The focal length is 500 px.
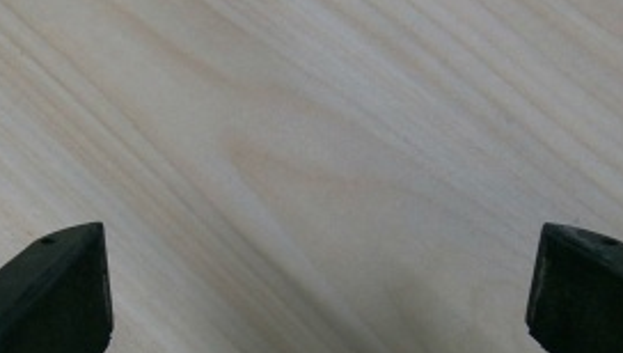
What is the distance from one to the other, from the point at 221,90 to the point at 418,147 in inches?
2.26

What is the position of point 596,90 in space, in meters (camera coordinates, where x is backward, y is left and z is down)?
(-0.145, -0.079, -0.023)

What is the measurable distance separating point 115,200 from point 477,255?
99mm

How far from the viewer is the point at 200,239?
0.13 metres

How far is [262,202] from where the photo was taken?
13.6 cm

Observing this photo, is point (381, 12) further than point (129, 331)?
Yes

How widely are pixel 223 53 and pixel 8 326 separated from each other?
0.339 feet

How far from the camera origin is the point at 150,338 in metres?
0.13

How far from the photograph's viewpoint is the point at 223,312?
0.13 metres

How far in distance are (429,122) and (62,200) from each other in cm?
10.4

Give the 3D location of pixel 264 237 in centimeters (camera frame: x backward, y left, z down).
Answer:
(-13.3, 1.3, 1.7)

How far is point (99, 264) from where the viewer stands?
3.33 inches

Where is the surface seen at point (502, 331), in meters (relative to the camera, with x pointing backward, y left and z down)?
(-0.130, -0.049, 0.040)

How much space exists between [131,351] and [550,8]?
15.1 centimetres

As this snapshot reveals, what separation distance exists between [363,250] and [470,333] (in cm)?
3.5

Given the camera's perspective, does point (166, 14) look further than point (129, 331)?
Yes

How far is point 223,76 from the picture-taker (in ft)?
0.47

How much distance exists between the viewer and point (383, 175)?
0.14 meters

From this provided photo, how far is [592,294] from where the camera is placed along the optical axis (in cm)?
8.1

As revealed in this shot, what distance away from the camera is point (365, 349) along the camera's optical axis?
12.8 cm

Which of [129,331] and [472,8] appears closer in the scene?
[129,331]
